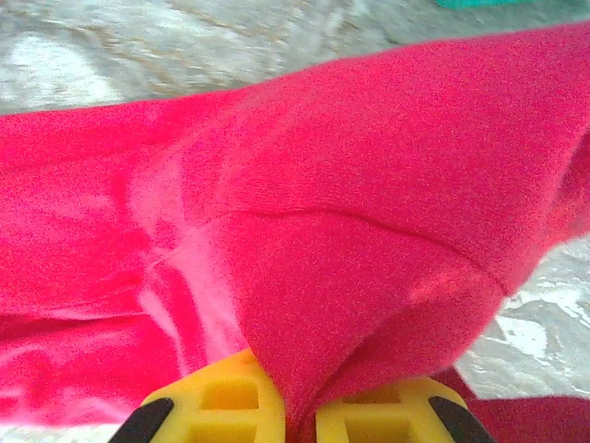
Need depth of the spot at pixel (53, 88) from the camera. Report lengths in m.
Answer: 0.231 meters
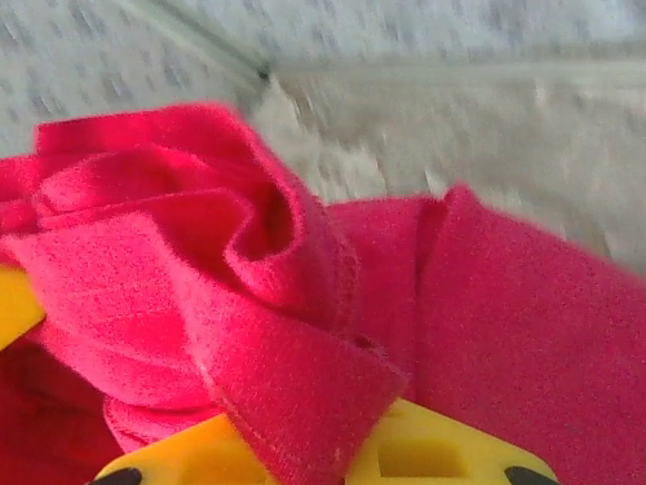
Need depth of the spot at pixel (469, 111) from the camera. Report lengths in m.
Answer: 0.446 meters
